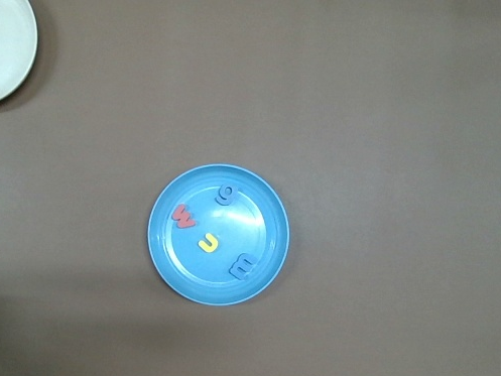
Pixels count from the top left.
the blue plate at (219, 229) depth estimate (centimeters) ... 56
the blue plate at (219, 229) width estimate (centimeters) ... 20
